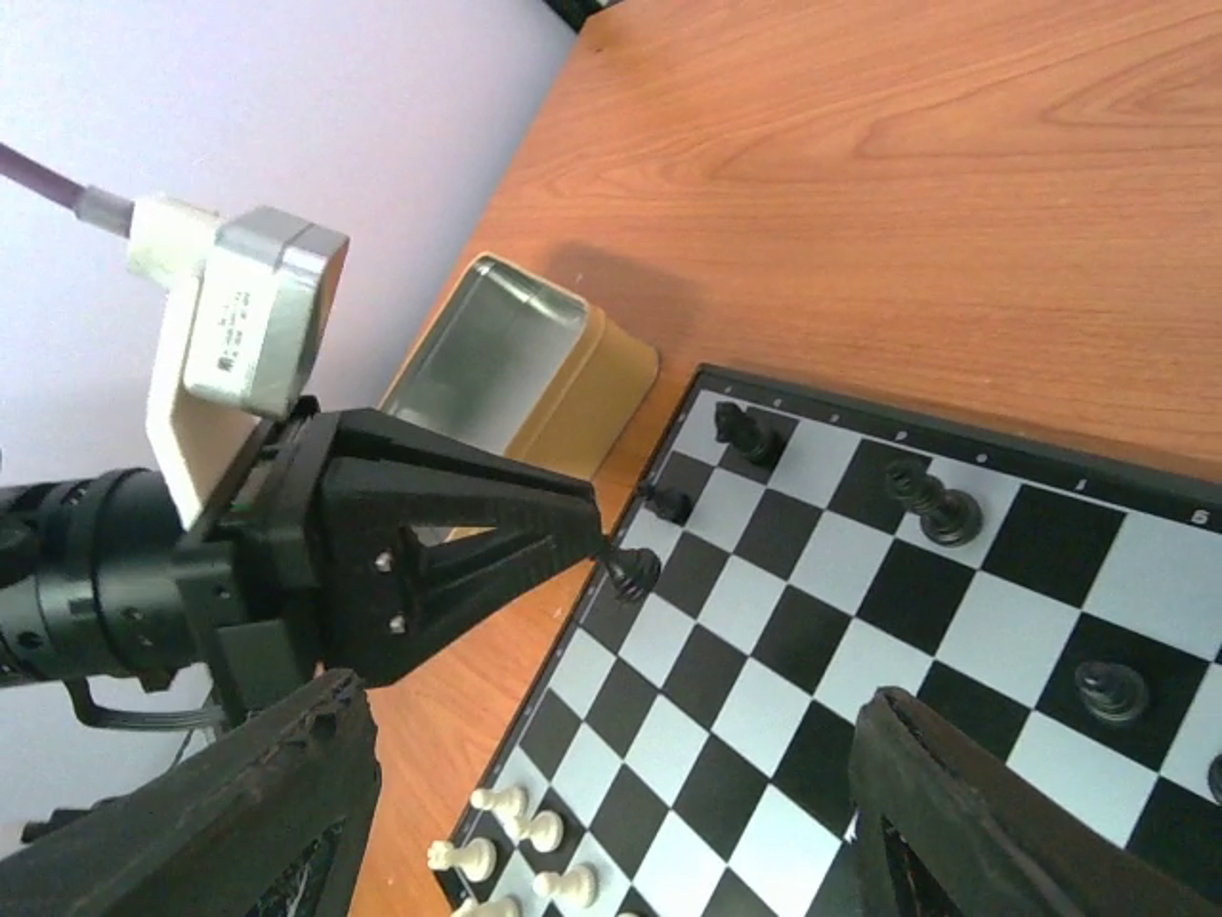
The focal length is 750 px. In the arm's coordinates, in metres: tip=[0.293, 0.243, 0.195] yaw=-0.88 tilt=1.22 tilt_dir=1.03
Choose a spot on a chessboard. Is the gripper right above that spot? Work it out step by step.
Chessboard: at (680, 730)
Where the gripper would land: (1055, 844)
Gap right in the picture ~ -0.123 m
Gap up in the picture ~ 0.051 m
Picture right, in the arm's axes = (cos(yaw), sin(yaw)) = (cos(-0.88), sin(-0.88)) = (0.637, -0.771)
Picture up, in the arm's axes = (-sin(yaw), cos(yaw)) = (0.771, 0.637)
Move = gap right * picture right + gap up * picture up = -0.123 * (0.637, -0.771) + 0.051 * (0.771, 0.637) = (-0.039, 0.127) m
Goal = tip + move = (0.293, 0.243) + (-0.039, 0.127) = (0.254, 0.370) m
Distance to move = sqrt((-0.039)**2 + 0.127**2) = 0.133 m
Lined up (within 0.02 m)? 0.133 >= 0.02, so no
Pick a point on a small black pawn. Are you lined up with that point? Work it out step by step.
Small black pawn: at (951, 516)
Where the gripper would land: (1055, 844)
Gap right in the picture ~ 0.002 m
Gap up in the picture ~ 0.093 m
Picture right, in the arm's axes = (cos(yaw), sin(yaw)) = (cos(-0.88), sin(-0.88)) = (0.637, -0.771)
Picture up, in the arm's axes = (-sin(yaw), cos(yaw)) = (0.771, 0.637)
Move = gap right * picture right + gap up * picture up = 0.002 * (0.637, -0.771) + 0.093 * (0.771, 0.637) = (0.073, 0.058) m
Goal = tip + move = (0.293, 0.243) + (0.073, 0.058) = (0.366, 0.301) m
Distance to move = sqrt(0.073**2 + 0.058**2) = 0.093 m
Lined up (within 0.02 m)? 0.093 >= 0.02, so no
